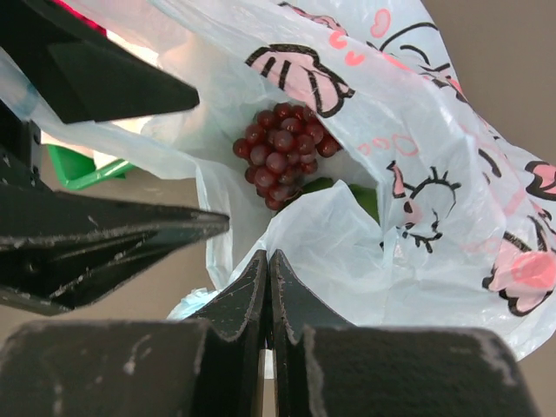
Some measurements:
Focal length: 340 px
The depth at the point at <155, 290> is 429mm.
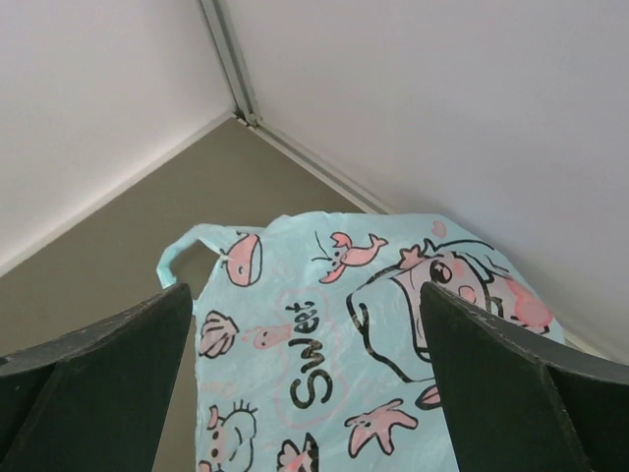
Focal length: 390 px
The depth at the point at <113, 419> is 90mm.
